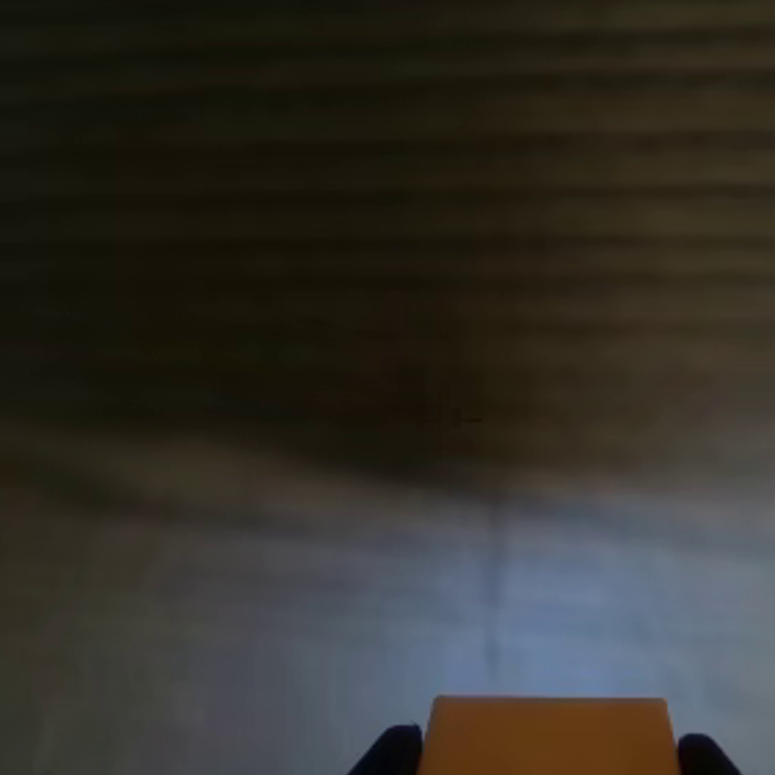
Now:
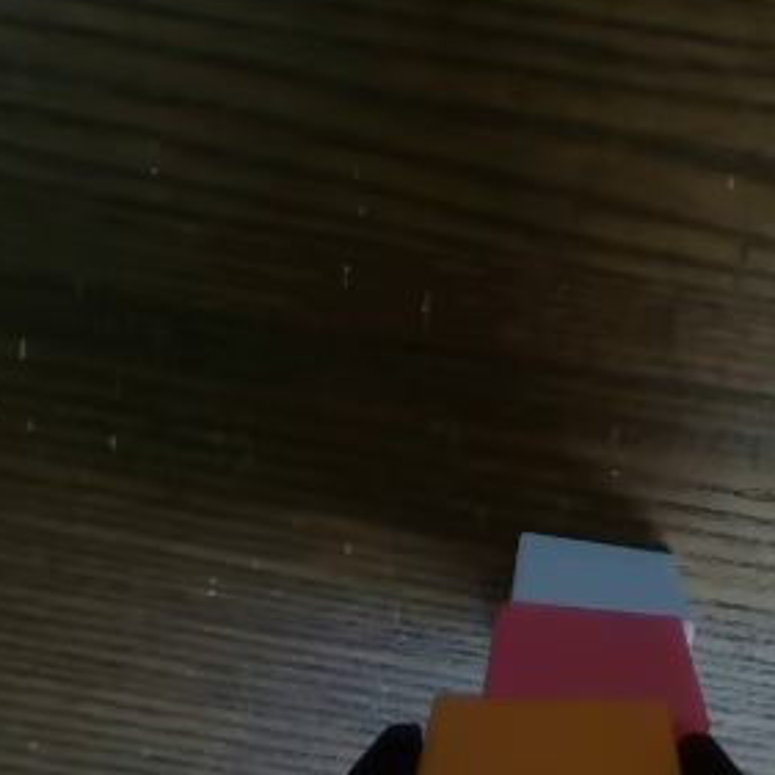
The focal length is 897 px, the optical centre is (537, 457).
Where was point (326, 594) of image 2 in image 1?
out of view
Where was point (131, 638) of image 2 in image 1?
out of view
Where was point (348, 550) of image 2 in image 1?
out of view
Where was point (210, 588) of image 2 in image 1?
out of view
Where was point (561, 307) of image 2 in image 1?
out of view
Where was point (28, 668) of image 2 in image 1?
out of view
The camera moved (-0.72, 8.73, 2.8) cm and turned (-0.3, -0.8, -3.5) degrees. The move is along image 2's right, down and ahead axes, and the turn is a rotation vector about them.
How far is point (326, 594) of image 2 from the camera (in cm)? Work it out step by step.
Match in image 1: out of view, so can't triangulate
Depth by eye ≈ 15.2 cm
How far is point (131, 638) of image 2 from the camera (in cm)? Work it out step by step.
Match in image 1: out of view, so can't triangulate
Depth by eye ≈ 15.5 cm
